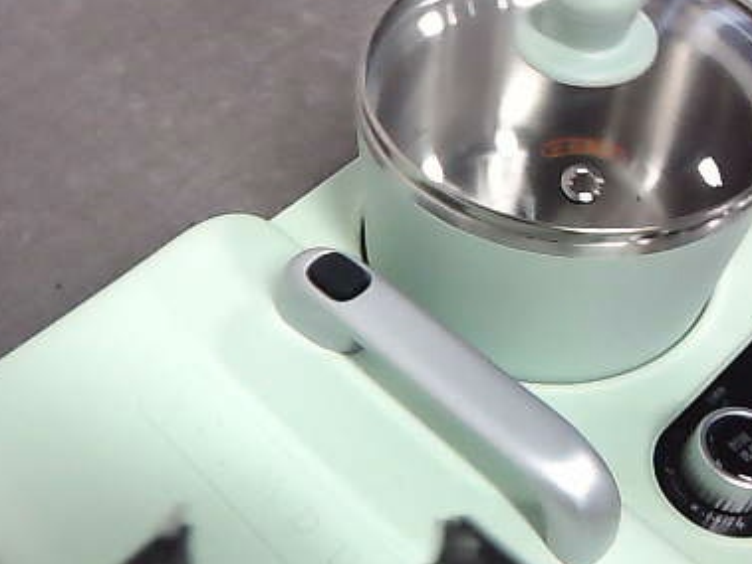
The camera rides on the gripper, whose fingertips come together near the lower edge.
### how much do we translate the arm in the plane at right angles to the fingers to target the lid
(A) 9.2 centimeters to the left and 3.4 centimeters down (B) 9.2 centimeters to the right and 3.4 centimeters down (C) 9.2 centimeters to the right and 3.4 centimeters up (D) 9.2 centimeters to the left and 3.4 centimeters up
C

### Euclidean distance, fingertips → the knob at (737, 455)?
(A) 24.4 centimeters (B) 106.7 centimeters (C) 51.1 centimeters
A

### How far ahead of the fingertips is the lid, measured along the gripper's pointing direction?
(A) 23.6 centimeters (B) 16.2 centimeters
A

